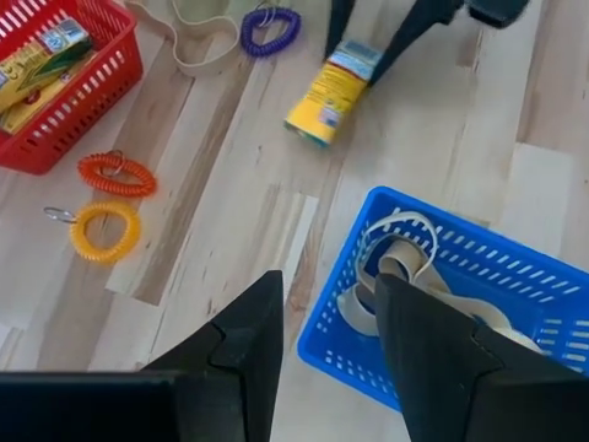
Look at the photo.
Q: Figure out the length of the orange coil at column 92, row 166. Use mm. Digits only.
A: 64
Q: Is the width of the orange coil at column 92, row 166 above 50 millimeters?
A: no
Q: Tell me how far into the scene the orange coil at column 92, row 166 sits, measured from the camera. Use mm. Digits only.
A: 316
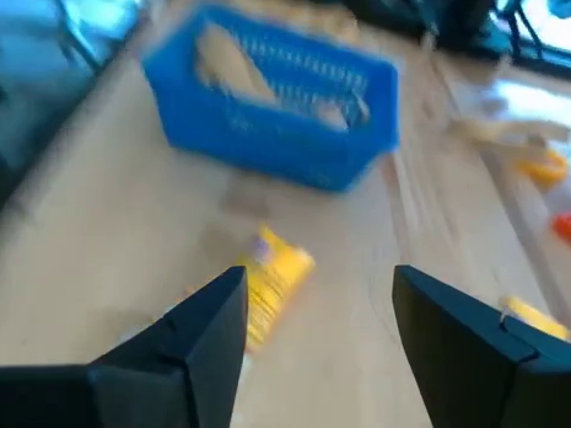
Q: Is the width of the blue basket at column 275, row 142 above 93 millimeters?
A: yes
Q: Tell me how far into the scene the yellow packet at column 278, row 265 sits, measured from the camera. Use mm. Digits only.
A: 194
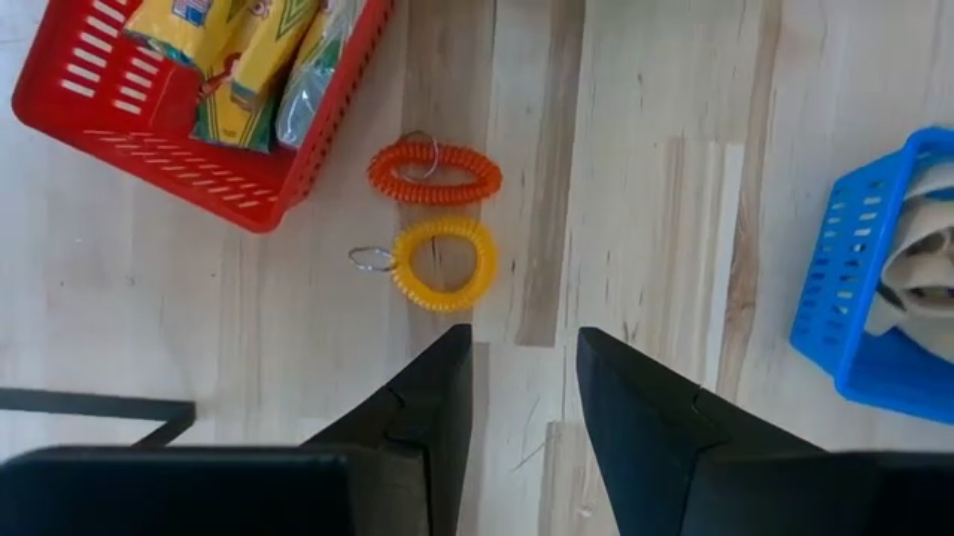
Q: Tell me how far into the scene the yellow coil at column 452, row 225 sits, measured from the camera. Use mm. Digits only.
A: 245
